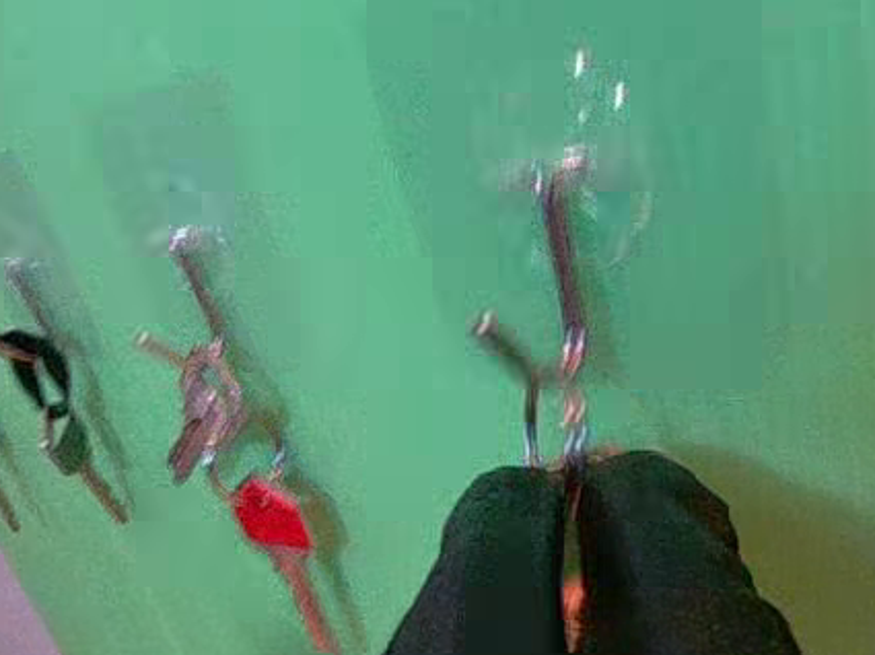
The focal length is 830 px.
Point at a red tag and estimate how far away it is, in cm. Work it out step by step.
Position in the image: (266, 513)
Opposite edges: (233, 494), (312, 543)
Span in pixels = √((312 − 233)² + (543 − 494)²) = 93 px
True span ≈ 1.9 cm
Depth = focal length × true span ÷ span in pixels = 830 × 1.9 ÷ 93 = 17.0 cm
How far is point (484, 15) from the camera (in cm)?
9.4
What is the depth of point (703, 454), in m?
0.104
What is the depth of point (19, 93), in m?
0.165
